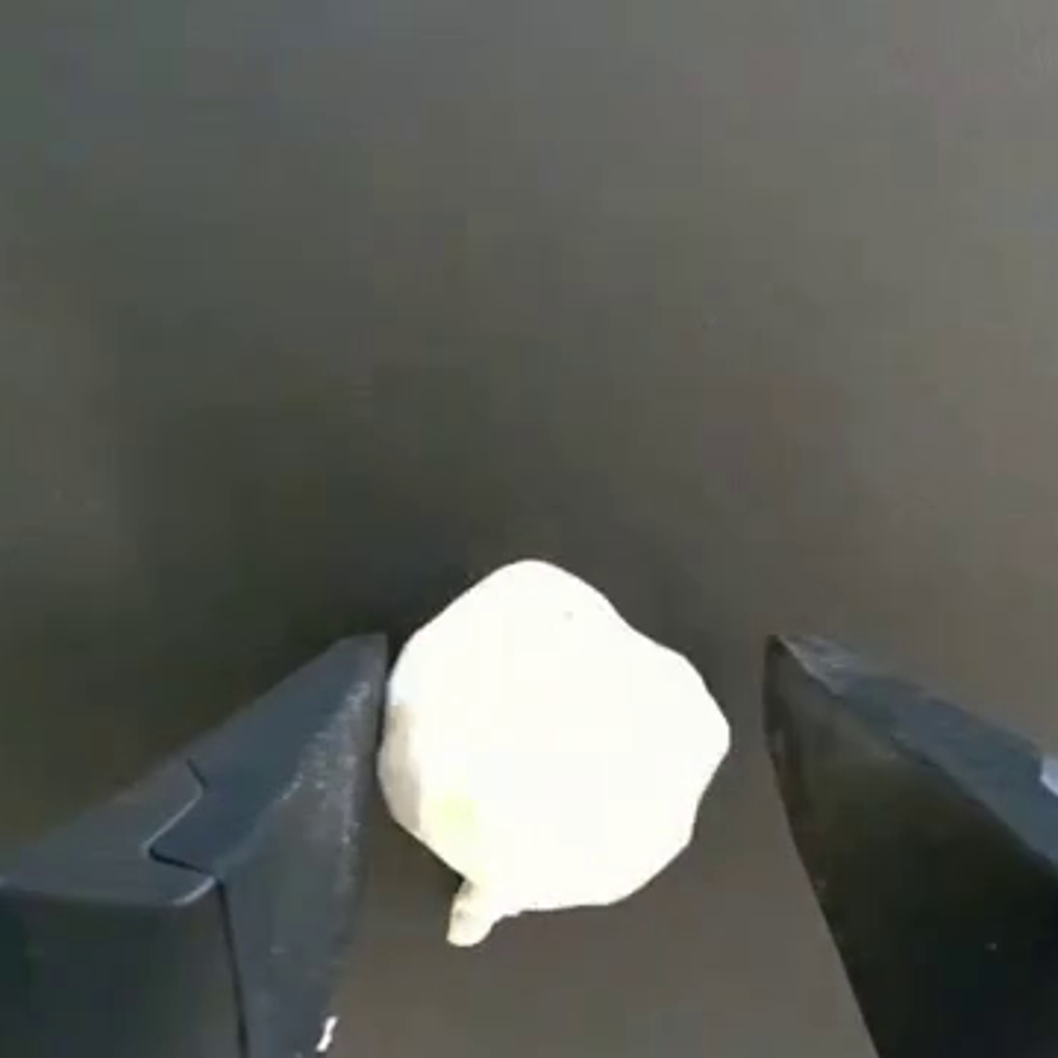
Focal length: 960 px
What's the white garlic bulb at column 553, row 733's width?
1.4 in.
